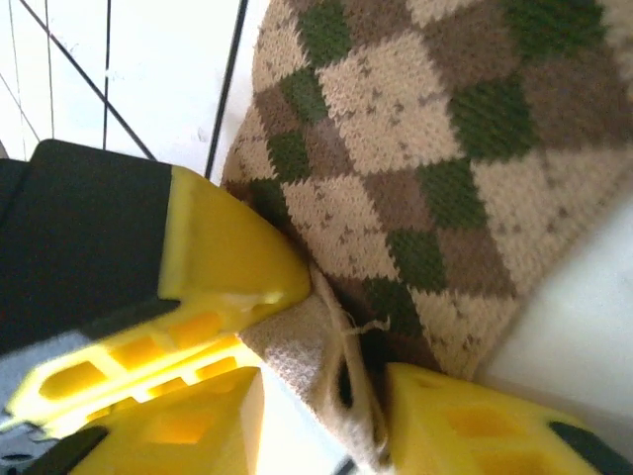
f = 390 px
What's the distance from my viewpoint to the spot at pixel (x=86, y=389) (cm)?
~7.7 centimetres

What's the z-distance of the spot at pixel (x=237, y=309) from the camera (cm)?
~8.4 centimetres

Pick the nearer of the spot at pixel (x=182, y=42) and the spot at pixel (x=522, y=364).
the spot at pixel (x=522, y=364)

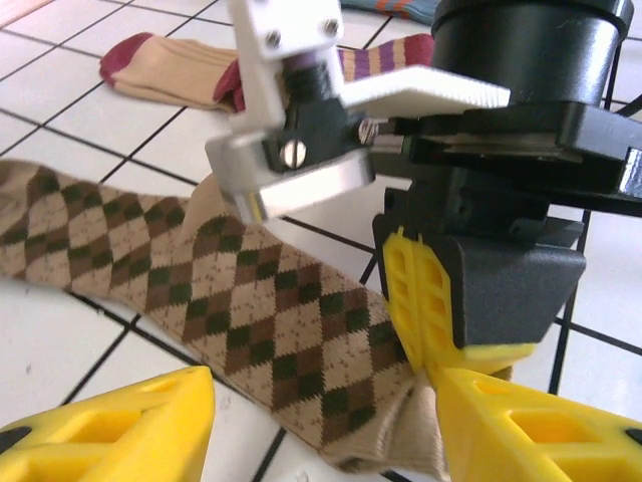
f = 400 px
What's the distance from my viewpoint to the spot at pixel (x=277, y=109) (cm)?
~9.1 centimetres

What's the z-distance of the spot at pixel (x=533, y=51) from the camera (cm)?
~11.4 centimetres

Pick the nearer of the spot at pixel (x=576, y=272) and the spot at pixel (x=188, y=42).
the spot at pixel (x=576, y=272)

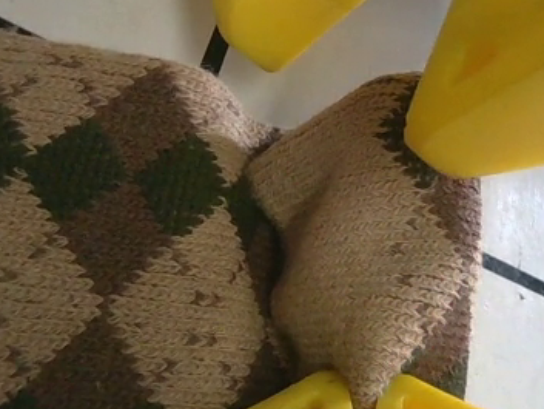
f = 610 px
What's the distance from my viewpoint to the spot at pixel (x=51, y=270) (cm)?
~9.0 centimetres

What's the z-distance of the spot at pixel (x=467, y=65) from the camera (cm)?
~7.2 centimetres

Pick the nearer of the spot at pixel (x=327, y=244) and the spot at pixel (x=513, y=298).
the spot at pixel (x=327, y=244)

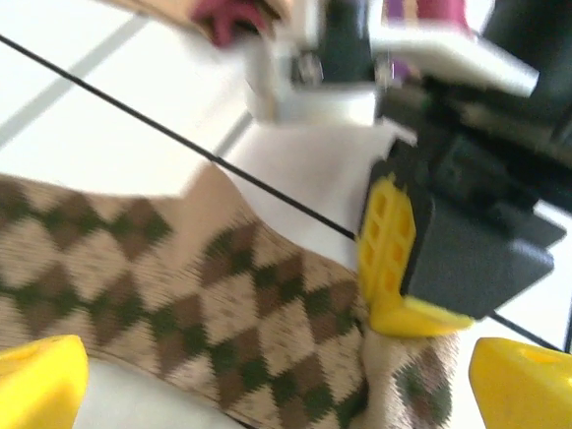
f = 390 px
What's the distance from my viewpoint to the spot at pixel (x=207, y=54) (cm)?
~24.3 centimetres

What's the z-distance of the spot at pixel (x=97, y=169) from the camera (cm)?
~19.8 centimetres

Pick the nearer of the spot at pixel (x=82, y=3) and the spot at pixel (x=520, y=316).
the spot at pixel (x=520, y=316)

